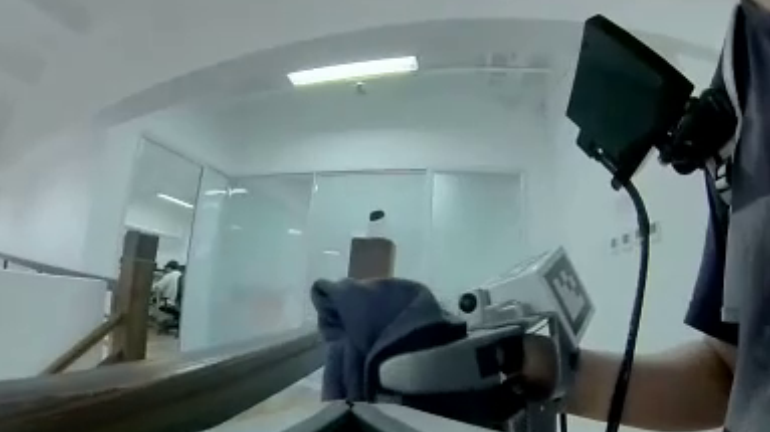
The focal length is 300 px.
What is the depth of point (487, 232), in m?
2.747
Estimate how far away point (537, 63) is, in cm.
211.2
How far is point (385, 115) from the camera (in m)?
3.112
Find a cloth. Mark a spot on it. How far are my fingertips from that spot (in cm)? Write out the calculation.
Where the fingertips would meet: pixel (368, 398), depth ≈ 11.0 cm
Cloth: pixel (366, 320), depth ≈ 17.6 cm
Forward = object depth - fingertip depth = 17.6 - 11.0 = 6.6 cm
Right of the fingertips ≈ 0.4 cm
Down from the fingertips ≈ -1.7 cm
Total distance = sqrt(forward^2 + right^2 + down^2) = sqrt(6.6^2 + 0.4^2 + (-1.7)^2) = 6.8 cm
